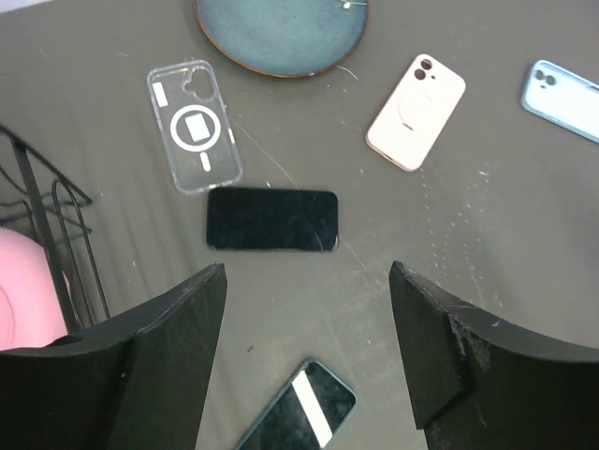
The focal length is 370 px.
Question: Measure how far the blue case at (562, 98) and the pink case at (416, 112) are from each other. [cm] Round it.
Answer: 22 cm

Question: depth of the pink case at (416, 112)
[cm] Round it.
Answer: 46 cm

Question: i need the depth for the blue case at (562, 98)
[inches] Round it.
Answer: 20 in

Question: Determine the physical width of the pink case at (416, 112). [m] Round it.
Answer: 0.08 m

